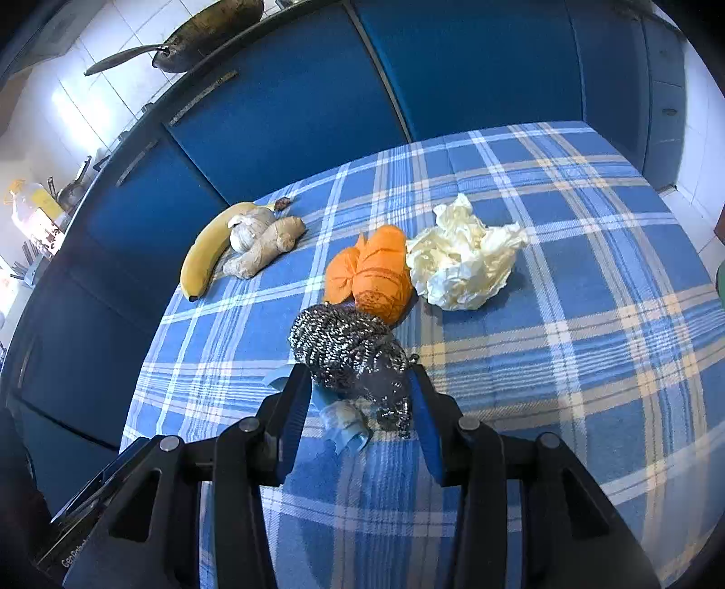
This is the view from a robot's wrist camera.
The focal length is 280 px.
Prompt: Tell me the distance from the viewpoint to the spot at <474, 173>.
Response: 20.3 cm

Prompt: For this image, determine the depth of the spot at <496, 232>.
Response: 11.3 cm

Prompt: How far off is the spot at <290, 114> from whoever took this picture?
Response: 38.7 cm

